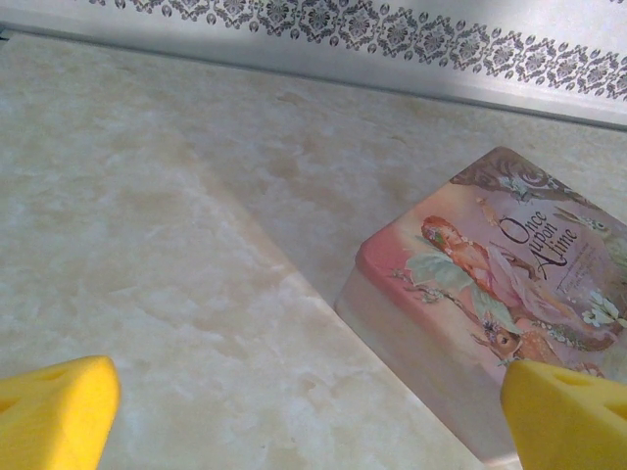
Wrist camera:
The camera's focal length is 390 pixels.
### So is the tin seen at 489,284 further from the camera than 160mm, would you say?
Yes.

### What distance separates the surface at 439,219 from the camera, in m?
It's about 0.310m away.

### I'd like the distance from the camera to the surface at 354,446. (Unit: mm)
273mm, roughly.

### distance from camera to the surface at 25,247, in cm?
It's 31.7cm away.

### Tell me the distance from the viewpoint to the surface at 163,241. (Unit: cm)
It's roughly 34.7cm from the lens.

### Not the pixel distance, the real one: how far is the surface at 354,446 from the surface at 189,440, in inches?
Looks like 4.5in.

